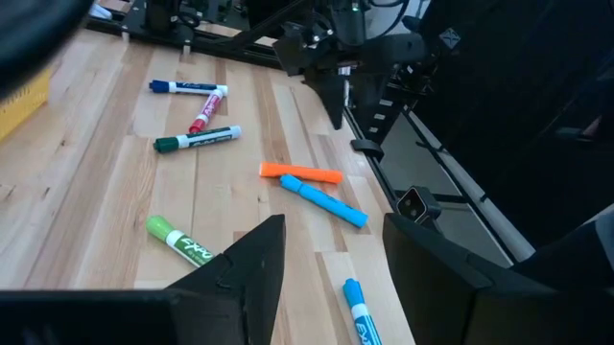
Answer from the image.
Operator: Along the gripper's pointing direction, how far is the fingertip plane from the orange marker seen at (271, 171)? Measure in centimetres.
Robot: approximately 29.5 centimetres
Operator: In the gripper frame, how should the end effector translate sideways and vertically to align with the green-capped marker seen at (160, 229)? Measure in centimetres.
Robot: 15.3 centimetres to the left, then 9.5 centimetres down
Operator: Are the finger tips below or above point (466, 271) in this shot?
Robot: above
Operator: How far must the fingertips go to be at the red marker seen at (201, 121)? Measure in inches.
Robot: approximately 14.9 inches
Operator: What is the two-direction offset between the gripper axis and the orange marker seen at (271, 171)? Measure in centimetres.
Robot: 6.0 centimetres to the left, then 8.0 centimetres down
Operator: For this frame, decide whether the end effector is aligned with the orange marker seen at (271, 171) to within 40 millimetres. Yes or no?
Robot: no
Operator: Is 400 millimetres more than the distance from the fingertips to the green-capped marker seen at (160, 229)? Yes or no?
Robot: yes
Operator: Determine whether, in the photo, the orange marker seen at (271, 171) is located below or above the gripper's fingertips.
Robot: above
